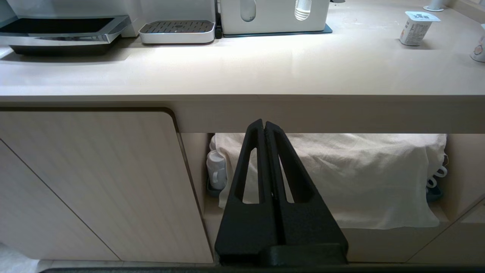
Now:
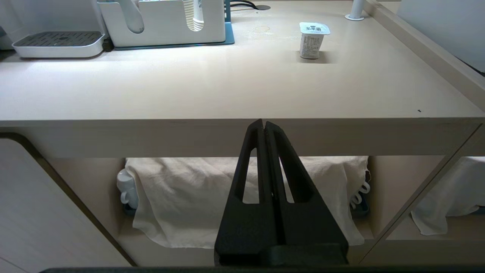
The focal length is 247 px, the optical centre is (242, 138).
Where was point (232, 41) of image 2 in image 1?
[330, 30]
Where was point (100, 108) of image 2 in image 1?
[246, 85]
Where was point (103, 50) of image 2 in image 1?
[215, 37]
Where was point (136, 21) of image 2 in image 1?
[249, 10]
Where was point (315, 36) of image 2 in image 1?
[424, 23]
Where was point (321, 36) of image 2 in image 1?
[429, 23]
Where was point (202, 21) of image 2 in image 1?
[308, 11]
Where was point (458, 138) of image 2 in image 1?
out of view
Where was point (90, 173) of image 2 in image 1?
[195, 151]
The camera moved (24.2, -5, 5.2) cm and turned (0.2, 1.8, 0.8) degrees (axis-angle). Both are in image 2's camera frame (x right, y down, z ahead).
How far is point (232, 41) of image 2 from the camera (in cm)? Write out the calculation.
Same point in image 1: (330, 30)
Lens distortion: small
With the camera's turn undone = (330, 30) rotated by (-0.2, -1.8, -0.8) degrees = (320, 31)
Disparity in x = 320 - 232 = 88 px
Pixels from centre = 320 - 242 = 78 px
Depth = (focal length * move right - pixels from centre * move ahead) / disparity = (247 * 24.2 - 78 * 5.2) / 88 = (5977.4 - 405.6) / 88 = 5571.8 / 88 = 63.3 cm
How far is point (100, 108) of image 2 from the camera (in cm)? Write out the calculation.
Same point in image 1: (246, 85)
Lens distortion: small
With the camera's turn undone = (246, 85) rotated by (-0.2, -1.8, -0.8) degrees = (238, 86)
Disparity in x = 238 - 100 = 138 px
Pixels from centre = 238 - 242 = -4 px
Depth = (focal length * move right - pixels from centre * move ahead) / disparity = (247 * 24.2 - (-4) * 5.2) / 138 = (5977.4 - (-20.8)) / 138 = 5998.2 / 138 = 43.5 cm
